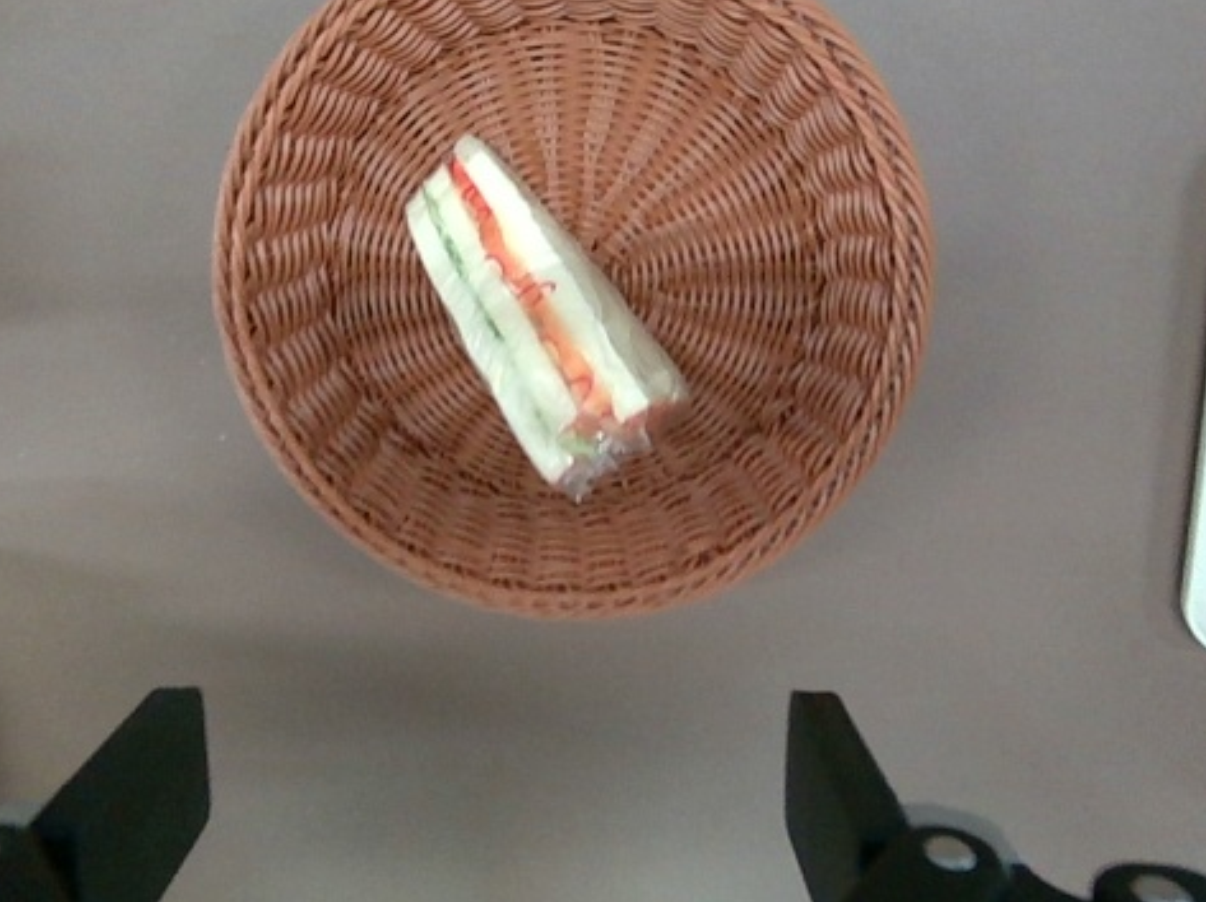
Query: What's the camera's distance to the basket in millimeters?
Result: Approximately 422 millimetres.
Query: I'm wondering whether the basket is less wide than 190 millimetres. Write 1 for yes and 0 for no.
Result: 0
